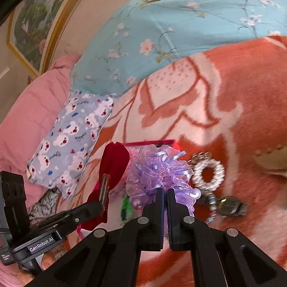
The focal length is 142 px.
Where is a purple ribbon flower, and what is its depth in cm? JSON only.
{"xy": [158, 172], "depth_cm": 13.4}
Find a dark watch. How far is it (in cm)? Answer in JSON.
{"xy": [229, 206], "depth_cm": 16.1}
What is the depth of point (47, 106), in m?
0.516
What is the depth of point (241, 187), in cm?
17.1
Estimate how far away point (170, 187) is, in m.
0.129
